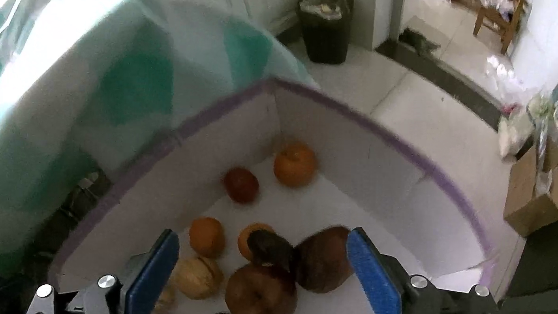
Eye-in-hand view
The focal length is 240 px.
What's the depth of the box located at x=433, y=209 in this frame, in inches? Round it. 7 inches.
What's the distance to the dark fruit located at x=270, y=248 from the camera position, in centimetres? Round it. 19 centimetres.
